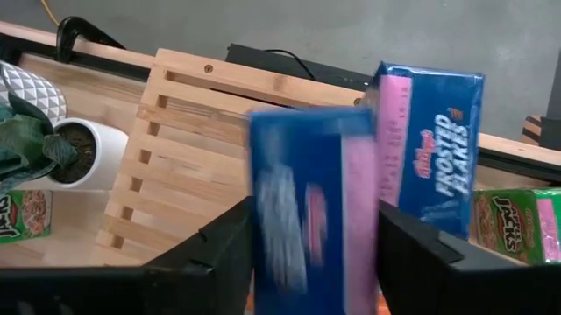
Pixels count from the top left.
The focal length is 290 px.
Give the straight-line distance between the blurred blue box at (312,210) and the tool tip. Answer: 2.4 centimetres
